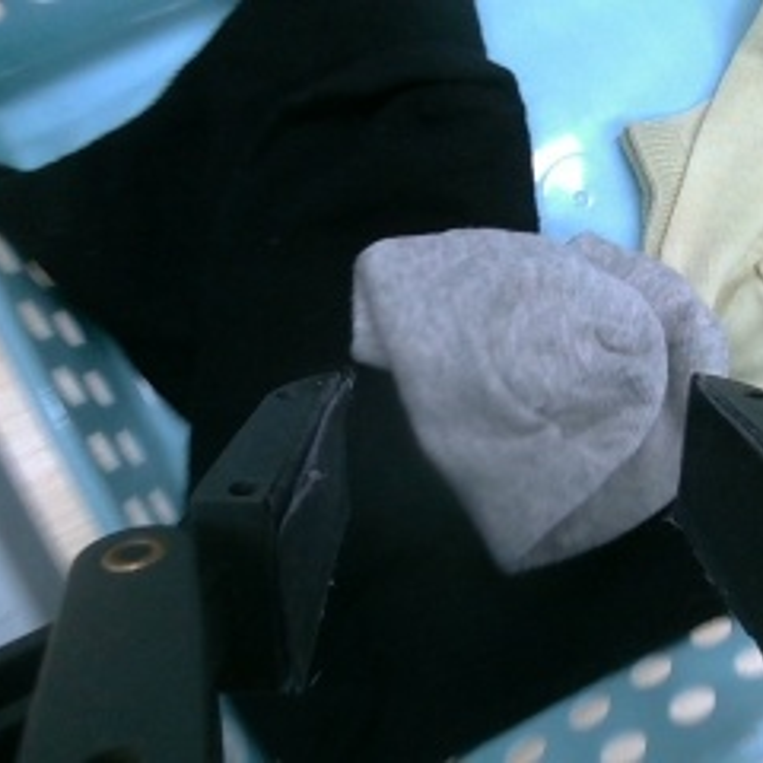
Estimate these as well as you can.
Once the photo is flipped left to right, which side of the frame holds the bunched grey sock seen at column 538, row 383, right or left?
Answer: left
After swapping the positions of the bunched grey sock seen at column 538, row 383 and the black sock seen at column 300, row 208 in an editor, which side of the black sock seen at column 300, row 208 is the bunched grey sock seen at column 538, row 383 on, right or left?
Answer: left
